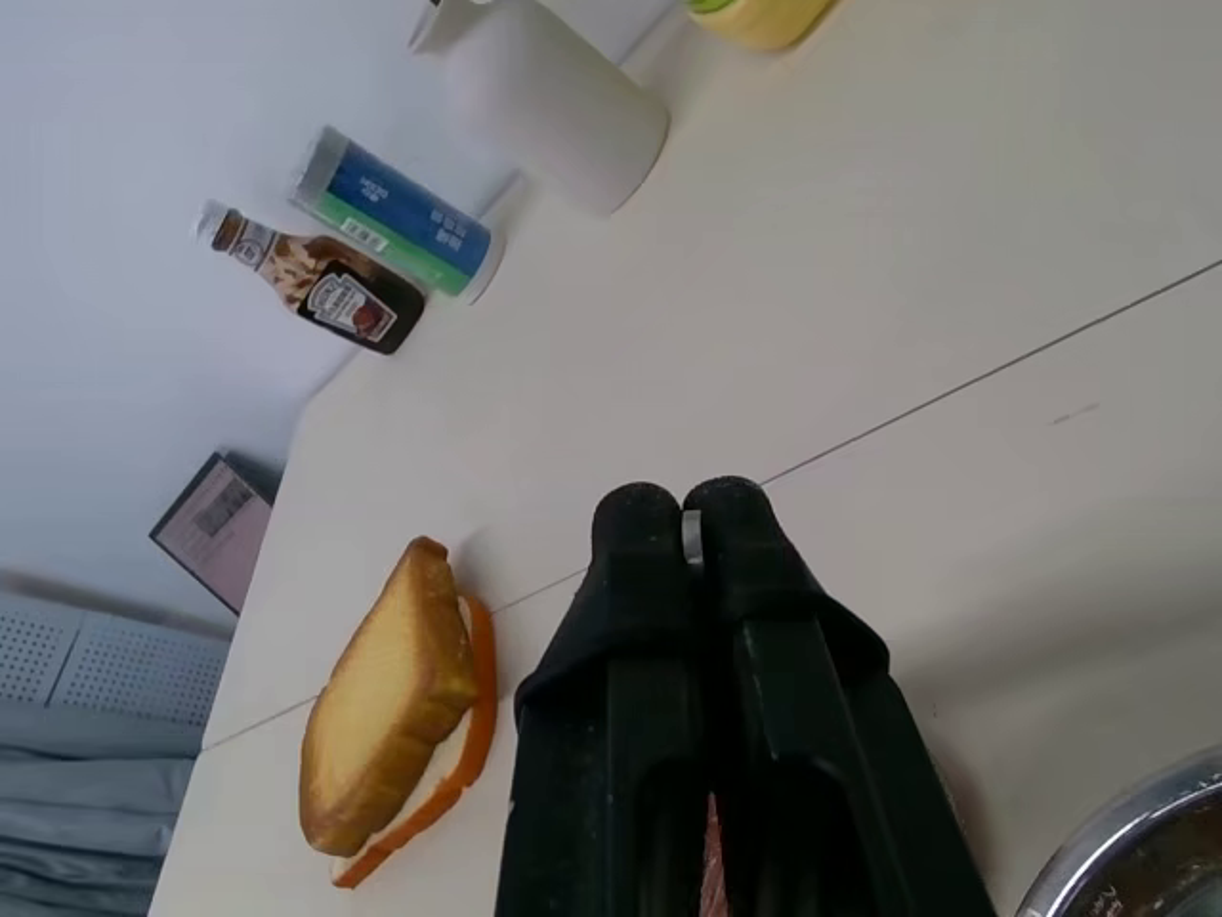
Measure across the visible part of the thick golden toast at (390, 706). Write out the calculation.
Actual size ≈ 13.5 cm
Edges: (308, 841), (458, 597)
Apparent size = √((458 − 308)² + (841 − 597)²) = 286 px
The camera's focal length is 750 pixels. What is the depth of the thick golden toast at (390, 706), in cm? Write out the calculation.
Depth = focal length × actual size / apparent size = 750 × 13.5 / 286 = 35.4 cm
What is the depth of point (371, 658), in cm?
38.4
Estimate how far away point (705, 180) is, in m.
0.38
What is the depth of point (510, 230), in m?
0.58
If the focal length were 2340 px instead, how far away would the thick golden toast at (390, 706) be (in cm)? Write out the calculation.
Depth = focal length × actual size / apparent size = 2340 × 13.5 / 286 = 110.5 cm
